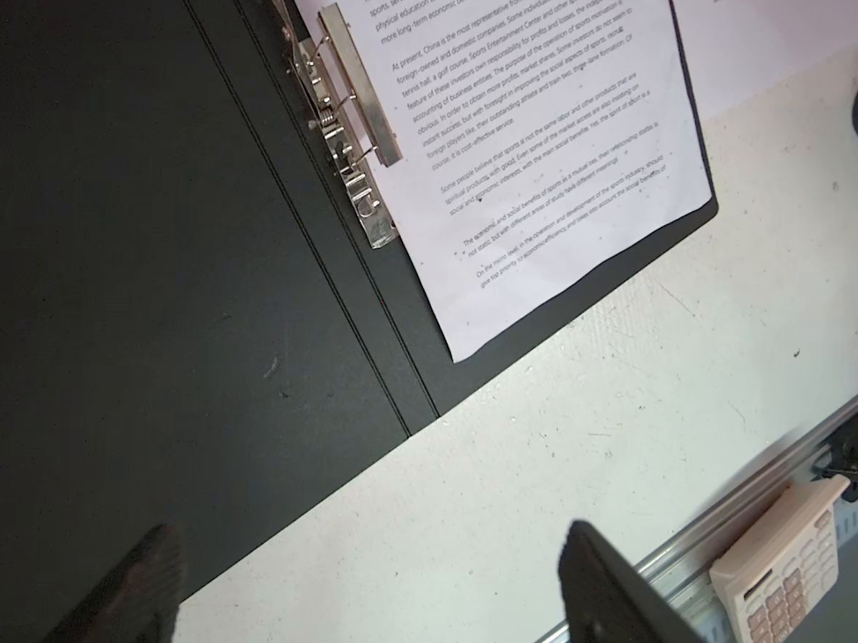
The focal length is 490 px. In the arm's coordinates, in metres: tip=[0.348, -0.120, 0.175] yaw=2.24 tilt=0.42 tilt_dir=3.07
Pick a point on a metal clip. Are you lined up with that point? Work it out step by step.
Metal clip: at (304, 60)
Going straight down, the gripper lands at: (263, 337)
Gap right in the picture: about 0.022 m
Gap up in the picture: about 0.124 m
Picture right, in the arm's axes = (cos(yaw), sin(yaw)) = (cos(2.24), sin(2.24)) = (-0.620, 0.784)
Picture up, in the arm's axes = (-sin(yaw), cos(yaw)) = (-0.784, -0.620)
Move = gap right * picture right + gap up * picture up = 0.022 * (-0.620, 0.784) + 0.124 * (-0.784, -0.620) = (-0.111, -0.060) m
Goal = tip + move = (0.348, -0.120) + (-0.111, -0.060) = (0.237, -0.180) m
Distance to move = sqrt((-0.111)^2 + (-0.060)^2) = 0.126 m
Lined up (within 0.02 m)? 0.126 >= 0.02, so no
